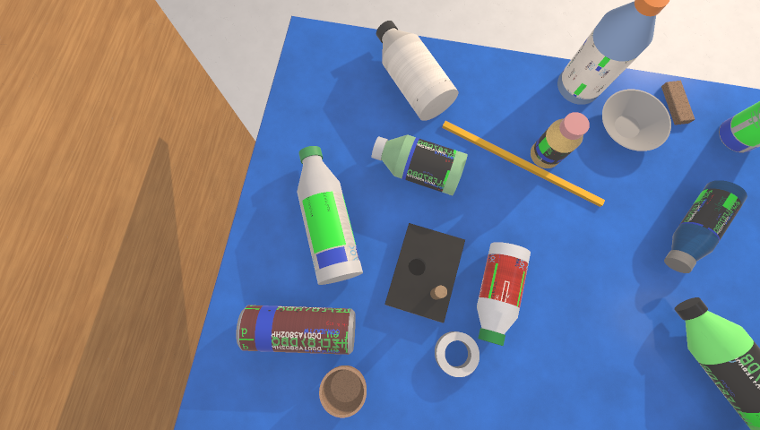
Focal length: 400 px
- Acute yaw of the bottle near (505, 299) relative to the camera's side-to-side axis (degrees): 74
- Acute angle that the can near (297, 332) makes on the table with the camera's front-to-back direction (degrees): 88
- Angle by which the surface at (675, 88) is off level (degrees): 1
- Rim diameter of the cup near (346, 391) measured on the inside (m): 0.047
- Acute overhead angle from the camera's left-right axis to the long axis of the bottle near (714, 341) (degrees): 58
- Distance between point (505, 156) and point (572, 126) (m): 0.100
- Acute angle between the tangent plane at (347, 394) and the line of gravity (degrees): 90
